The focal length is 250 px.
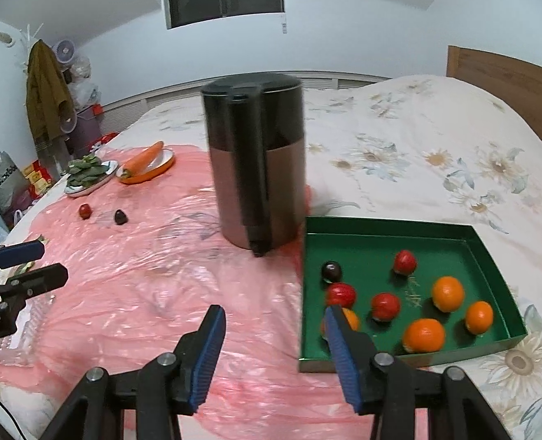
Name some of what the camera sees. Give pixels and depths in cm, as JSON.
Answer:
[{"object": "green tray", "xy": [389, 226], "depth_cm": 36.0}]

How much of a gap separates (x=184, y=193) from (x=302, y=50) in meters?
1.753

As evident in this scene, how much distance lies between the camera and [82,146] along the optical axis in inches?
69.65

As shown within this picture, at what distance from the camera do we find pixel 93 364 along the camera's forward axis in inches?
7.82

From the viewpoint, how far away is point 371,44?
1.520 meters

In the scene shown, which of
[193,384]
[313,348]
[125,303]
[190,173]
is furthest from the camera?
[190,173]

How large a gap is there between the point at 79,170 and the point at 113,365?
0.569 m

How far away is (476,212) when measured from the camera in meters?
0.387

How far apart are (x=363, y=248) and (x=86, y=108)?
2.520 metres

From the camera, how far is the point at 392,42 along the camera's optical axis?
146.7 cm

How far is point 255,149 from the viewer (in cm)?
23.2

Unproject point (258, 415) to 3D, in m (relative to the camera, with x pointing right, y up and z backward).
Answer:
(-0.012, -0.165, -0.168)

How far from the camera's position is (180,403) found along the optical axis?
5.6cm

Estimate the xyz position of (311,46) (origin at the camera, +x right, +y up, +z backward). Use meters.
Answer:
(0.301, 1.354, -1.606)

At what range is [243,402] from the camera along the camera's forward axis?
0.587 feet

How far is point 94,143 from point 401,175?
237.1 centimetres

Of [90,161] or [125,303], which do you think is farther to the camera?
[90,161]

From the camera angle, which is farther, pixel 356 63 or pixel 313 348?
pixel 356 63
